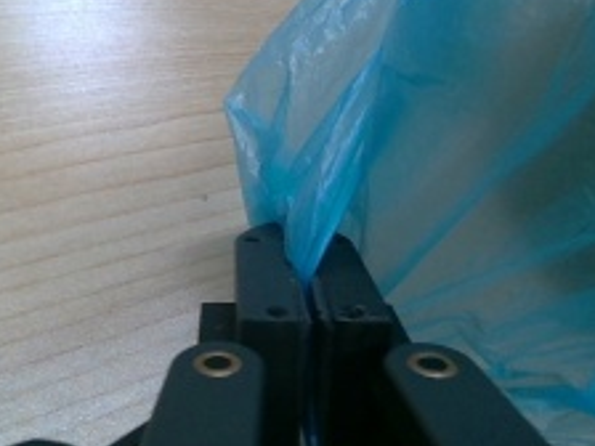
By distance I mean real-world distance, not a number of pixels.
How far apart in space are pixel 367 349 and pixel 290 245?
0.085 feet

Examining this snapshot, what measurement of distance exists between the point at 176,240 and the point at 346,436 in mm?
66

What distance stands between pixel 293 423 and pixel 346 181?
41 millimetres

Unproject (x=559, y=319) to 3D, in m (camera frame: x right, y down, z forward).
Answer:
(0.054, 0.020, 0.126)

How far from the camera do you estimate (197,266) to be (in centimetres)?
12.7

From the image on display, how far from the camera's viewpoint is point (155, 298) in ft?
0.393

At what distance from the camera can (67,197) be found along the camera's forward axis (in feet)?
0.423

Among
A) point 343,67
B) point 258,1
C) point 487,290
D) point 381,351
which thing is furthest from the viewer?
point 258,1

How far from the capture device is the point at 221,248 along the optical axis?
13.2cm

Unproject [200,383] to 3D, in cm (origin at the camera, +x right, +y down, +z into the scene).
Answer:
(-1.1, 1.9, 6.6)

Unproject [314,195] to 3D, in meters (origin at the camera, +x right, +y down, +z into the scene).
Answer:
(0.003, -0.005, 0.099)

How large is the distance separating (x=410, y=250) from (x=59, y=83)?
10.1cm

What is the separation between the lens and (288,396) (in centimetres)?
7.9

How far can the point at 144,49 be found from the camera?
0.549ft

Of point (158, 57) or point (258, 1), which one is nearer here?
point (158, 57)

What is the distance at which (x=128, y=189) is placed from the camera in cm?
13.5

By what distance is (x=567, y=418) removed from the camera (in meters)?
0.109

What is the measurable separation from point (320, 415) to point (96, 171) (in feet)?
0.277

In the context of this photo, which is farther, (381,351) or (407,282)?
(407,282)

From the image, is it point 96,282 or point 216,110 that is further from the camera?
point 216,110

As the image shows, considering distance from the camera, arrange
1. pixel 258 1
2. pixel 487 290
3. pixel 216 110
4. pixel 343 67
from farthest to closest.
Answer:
pixel 258 1 > pixel 216 110 > pixel 487 290 > pixel 343 67

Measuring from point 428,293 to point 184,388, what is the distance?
0.074 meters

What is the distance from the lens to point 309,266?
9.4 centimetres
